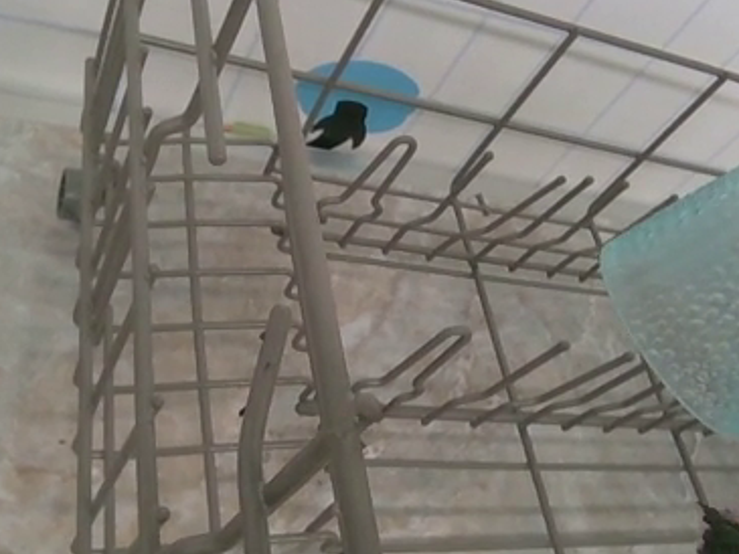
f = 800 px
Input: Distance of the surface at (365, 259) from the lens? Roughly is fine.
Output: From the lens, the surface at (365, 259) is about 48 centimeters away.
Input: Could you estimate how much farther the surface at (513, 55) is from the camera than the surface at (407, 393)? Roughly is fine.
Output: The surface at (513, 55) sits deeper in the scene than the surface at (407, 393), by 11 centimeters.
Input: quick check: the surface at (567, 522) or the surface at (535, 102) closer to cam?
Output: Looking at the surface at (567, 522) and the surface at (535, 102), what sits nearer the lens is the surface at (567, 522).
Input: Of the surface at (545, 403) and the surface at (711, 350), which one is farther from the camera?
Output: Comparing the surface at (711, 350) with the surface at (545, 403), the object at greater depth is the surface at (545, 403).
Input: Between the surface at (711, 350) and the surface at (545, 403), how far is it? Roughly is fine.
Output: The 3D distance between the surface at (545, 403) and the surface at (711, 350) comes to 24 centimeters.
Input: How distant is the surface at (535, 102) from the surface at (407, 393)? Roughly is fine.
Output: The segment joining the surface at (407, 393) and the surface at (535, 102) has a length of 26 centimeters.
